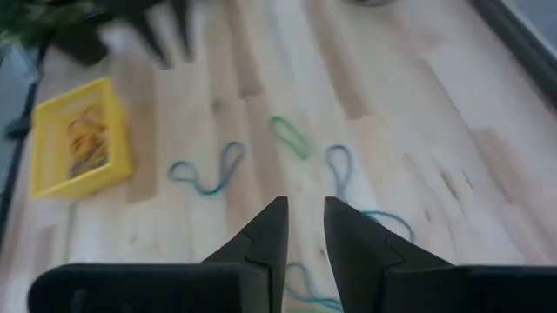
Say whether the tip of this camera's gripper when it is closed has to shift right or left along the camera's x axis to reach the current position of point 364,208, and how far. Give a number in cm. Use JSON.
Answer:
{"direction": "right", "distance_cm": 8.3}

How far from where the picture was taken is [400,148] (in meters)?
0.34

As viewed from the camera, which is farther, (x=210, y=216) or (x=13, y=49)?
(x=13, y=49)

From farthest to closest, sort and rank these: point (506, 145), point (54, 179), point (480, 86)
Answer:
point (54, 179)
point (480, 86)
point (506, 145)

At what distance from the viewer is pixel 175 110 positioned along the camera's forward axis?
42.5cm

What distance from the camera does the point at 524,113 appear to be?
1.061 ft

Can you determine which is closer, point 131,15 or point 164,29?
point 131,15

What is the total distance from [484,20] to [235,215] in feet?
1.40

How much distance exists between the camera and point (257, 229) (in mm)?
76

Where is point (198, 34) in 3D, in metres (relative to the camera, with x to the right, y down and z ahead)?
(-0.141, -0.216, 0.488)

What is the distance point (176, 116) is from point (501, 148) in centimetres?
42.0

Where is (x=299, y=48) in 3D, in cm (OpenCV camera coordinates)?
(3.0, -16.9, 43.1)

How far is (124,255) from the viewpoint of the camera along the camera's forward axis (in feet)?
1.13

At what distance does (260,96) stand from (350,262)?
13.90 inches

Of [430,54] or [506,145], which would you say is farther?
[430,54]

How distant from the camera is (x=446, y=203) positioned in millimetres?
300

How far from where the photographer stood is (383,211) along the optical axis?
1.013ft

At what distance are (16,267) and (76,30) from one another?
0.35 metres

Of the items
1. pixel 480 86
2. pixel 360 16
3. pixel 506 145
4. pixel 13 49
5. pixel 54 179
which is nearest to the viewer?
pixel 506 145

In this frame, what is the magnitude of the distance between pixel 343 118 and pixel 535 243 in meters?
0.23

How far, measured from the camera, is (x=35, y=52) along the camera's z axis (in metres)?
0.54

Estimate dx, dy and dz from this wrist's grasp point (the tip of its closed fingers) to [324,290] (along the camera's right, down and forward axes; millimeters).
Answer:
(34, 116, 178)

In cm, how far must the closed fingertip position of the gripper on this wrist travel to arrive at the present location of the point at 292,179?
23.5

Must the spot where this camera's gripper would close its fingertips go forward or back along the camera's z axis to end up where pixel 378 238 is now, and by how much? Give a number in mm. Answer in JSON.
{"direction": "back", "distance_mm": 38}

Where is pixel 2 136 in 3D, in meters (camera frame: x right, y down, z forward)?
(-0.468, -0.037, 0.472)

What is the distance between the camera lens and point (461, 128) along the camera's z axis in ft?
1.08

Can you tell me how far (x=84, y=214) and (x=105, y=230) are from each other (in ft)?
0.15
